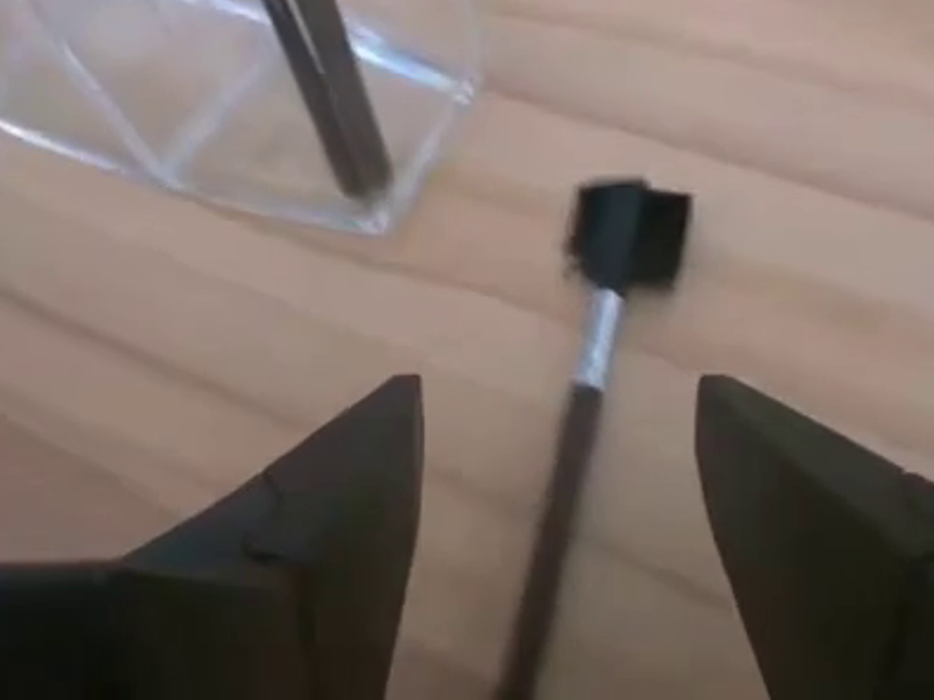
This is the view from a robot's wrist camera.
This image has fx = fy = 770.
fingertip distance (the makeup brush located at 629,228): 6 centimetres
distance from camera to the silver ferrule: 15 centimetres
